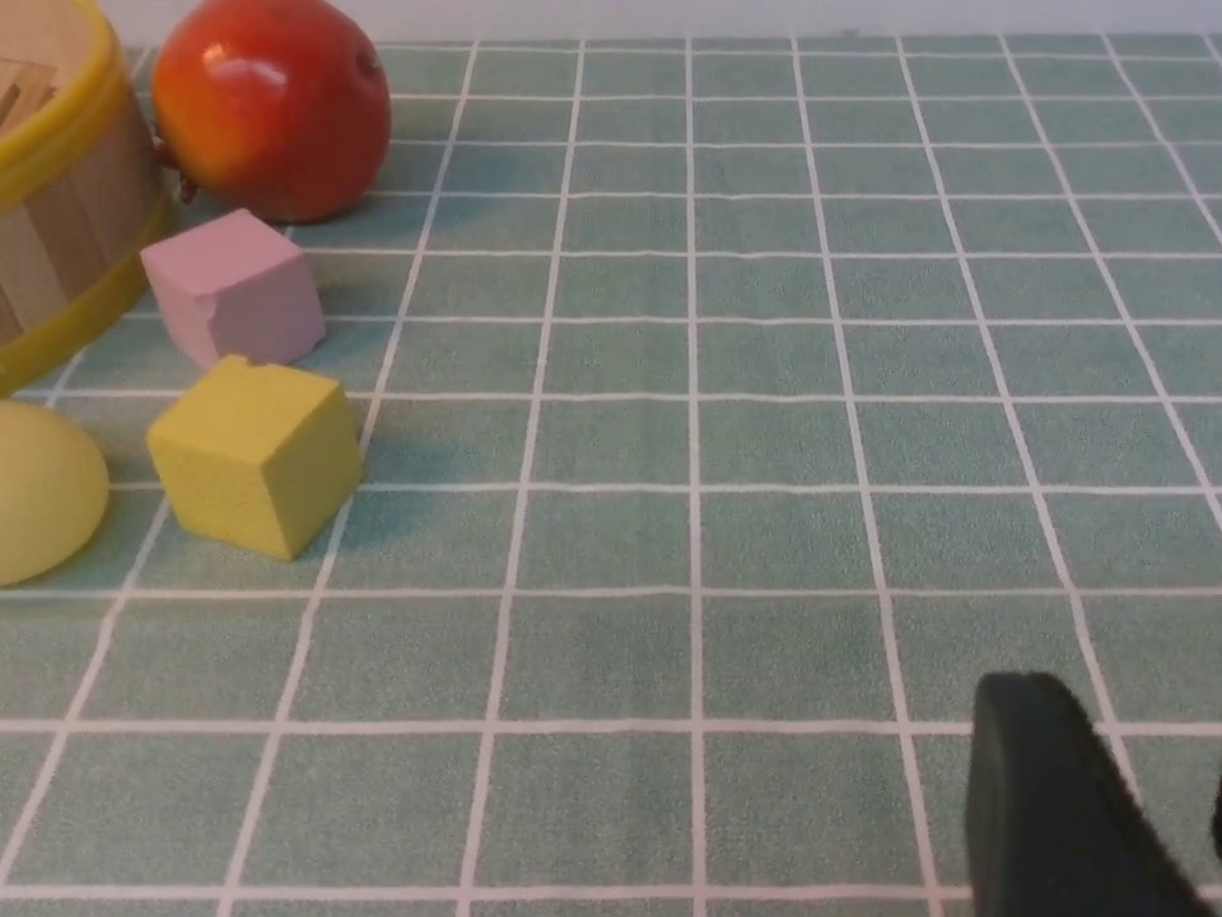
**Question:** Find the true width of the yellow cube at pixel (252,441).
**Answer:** About 54 mm

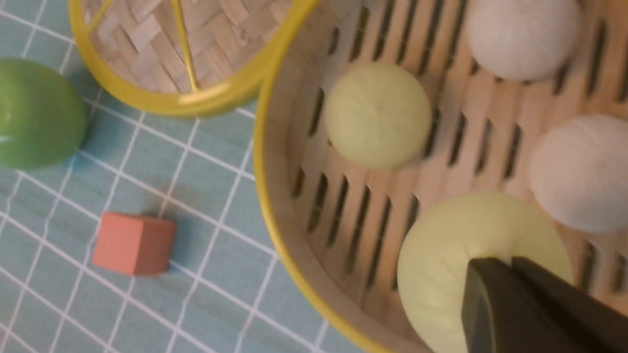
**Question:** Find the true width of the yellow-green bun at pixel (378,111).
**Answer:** About 55 mm

